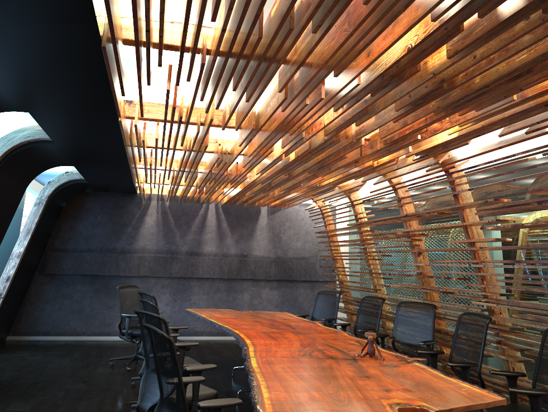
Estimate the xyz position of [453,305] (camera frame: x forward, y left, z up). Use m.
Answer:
(6.18, -2.17, -1.18)

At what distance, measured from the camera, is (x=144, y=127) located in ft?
17.4

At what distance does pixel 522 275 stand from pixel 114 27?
4344 mm

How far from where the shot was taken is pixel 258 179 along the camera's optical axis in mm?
8078

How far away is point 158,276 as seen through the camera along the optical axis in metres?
11.0

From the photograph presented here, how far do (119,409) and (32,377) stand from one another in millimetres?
2133

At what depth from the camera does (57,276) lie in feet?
34.7

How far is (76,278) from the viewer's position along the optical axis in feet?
35.0

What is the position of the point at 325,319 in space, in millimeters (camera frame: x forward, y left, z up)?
(8326, -837, -1811)

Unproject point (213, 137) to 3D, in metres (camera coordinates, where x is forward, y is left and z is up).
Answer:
(7.73, 0.97, 1.08)

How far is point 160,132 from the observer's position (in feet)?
24.6

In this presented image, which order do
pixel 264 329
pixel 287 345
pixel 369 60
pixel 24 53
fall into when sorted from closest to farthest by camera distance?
pixel 369 60 < pixel 24 53 < pixel 287 345 < pixel 264 329

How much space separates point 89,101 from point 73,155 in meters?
2.74

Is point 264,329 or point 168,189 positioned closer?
point 264,329

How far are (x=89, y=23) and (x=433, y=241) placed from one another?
698 centimetres

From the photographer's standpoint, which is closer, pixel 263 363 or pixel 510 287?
pixel 263 363

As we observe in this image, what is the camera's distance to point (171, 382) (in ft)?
11.0

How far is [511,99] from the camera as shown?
3.65 m

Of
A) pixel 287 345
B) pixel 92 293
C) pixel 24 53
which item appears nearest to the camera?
pixel 24 53

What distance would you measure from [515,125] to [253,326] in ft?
14.1

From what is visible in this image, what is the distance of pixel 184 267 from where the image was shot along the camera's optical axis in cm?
1118

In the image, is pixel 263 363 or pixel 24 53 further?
pixel 263 363

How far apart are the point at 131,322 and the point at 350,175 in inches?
172
